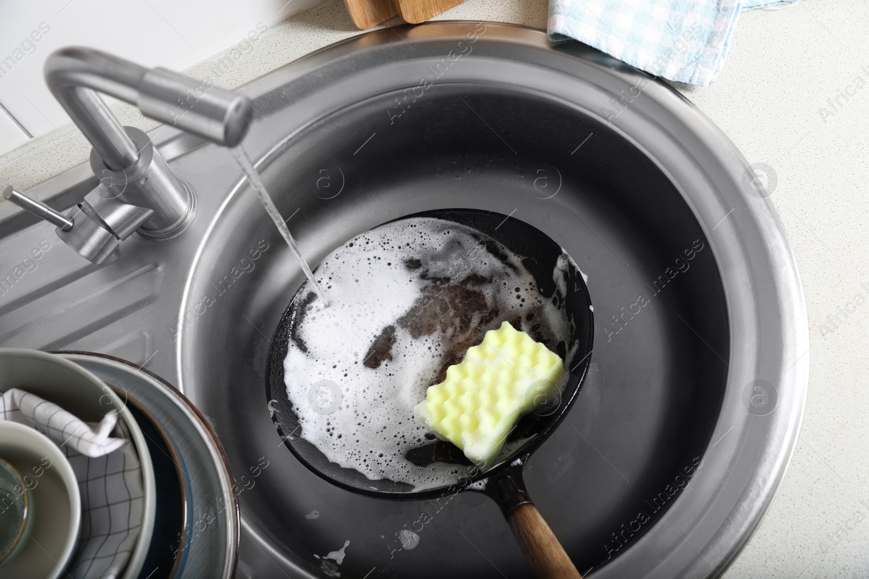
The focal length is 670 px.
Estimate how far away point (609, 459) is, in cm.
56.2
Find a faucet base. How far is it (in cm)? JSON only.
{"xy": [148, 188], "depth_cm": 52.4}
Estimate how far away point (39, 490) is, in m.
0.397
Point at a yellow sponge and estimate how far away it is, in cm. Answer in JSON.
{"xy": [490, 392], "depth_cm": 51.6}
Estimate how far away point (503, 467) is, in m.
0.501
